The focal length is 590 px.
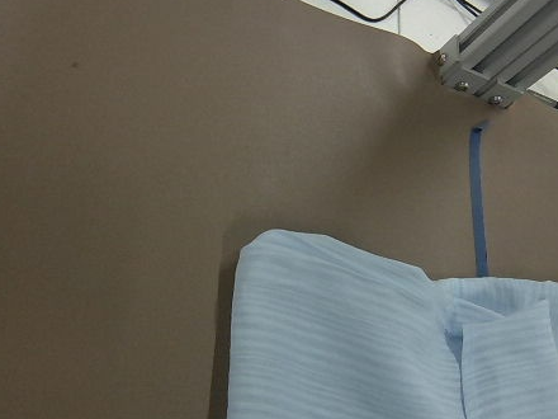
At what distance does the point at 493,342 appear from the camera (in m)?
0.350

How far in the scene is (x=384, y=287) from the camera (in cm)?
32.5

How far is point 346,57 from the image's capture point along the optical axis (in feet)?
1.369

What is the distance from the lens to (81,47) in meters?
0.333

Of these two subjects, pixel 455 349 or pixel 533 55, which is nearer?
pixel 455 349

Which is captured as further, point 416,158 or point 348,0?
point 348,0

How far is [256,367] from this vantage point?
294 mm

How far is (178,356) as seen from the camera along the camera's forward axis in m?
0.287

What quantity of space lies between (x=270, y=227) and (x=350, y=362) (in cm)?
8.7

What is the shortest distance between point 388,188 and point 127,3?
0.199 m

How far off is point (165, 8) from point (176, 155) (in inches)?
4.07

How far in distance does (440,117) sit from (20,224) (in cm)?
29.4

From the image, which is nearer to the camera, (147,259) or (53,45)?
(147,259)

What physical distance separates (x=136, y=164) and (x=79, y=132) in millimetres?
33

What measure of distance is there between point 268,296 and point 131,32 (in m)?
0.177

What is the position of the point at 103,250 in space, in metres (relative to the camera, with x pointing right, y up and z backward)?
(-0.086, -0.020, -0.292)

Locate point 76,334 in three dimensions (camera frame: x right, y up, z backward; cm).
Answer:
(-9.2, -5.7, -27.1)

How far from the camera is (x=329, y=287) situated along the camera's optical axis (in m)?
0.317

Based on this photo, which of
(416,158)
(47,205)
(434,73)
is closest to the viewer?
(47,205)

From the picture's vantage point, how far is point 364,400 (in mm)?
307

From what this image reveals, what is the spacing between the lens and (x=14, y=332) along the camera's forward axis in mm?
261

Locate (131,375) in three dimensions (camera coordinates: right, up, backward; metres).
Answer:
(-0.068, -0.076, -0.274)

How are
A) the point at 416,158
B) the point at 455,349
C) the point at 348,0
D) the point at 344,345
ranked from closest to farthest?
1. the point at 344,345
2. the point at 455,349
3. the point at 416,158
4. the point at 348,0
